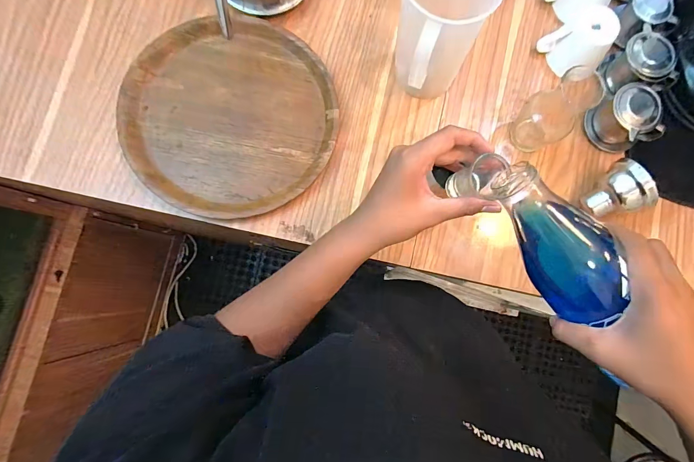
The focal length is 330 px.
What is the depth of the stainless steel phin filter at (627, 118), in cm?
49.9
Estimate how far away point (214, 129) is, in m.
0.468
